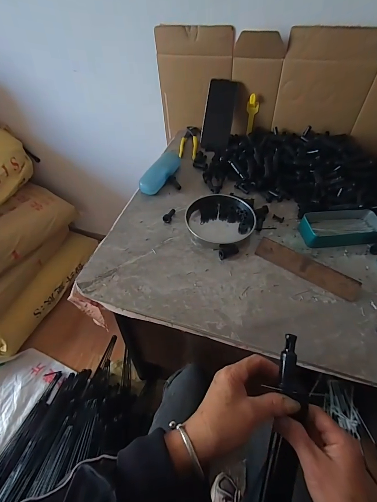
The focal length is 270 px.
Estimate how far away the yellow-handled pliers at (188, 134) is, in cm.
75.5
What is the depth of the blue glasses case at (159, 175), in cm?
63.6
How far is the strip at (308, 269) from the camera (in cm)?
47.7
